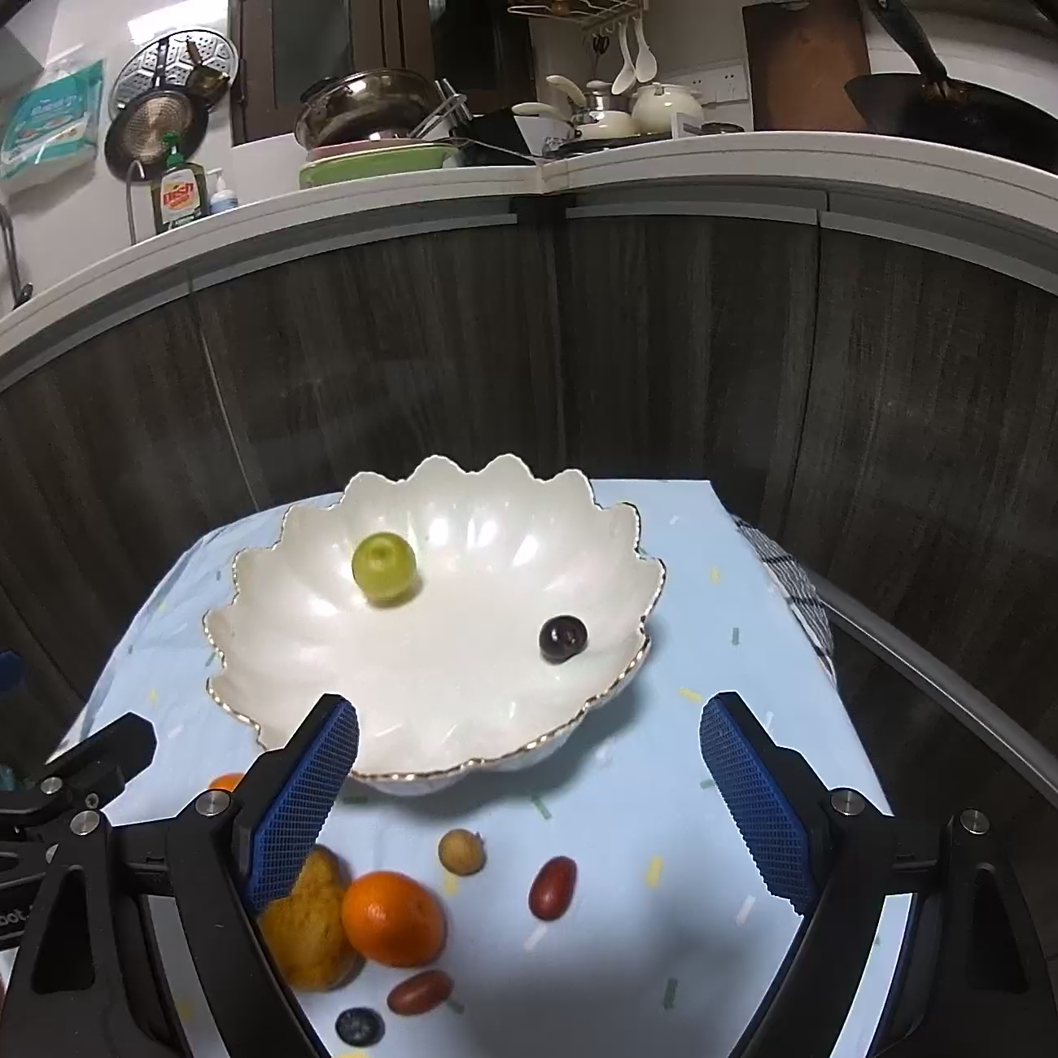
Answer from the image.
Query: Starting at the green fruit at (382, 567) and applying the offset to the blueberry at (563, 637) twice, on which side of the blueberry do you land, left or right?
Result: right
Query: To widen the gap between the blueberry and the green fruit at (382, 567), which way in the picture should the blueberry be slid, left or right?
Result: right
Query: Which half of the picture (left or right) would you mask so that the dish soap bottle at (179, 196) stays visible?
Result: right
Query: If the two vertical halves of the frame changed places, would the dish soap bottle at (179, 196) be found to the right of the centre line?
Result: yes
